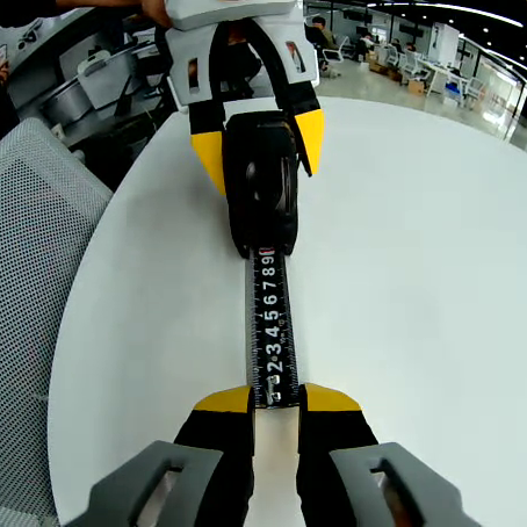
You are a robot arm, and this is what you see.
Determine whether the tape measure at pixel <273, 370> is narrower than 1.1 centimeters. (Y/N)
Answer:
N
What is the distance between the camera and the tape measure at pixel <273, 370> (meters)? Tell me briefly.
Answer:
In camera coordinates, the tape measure at pixel <273, 370> has a depth of 0.118 meters.
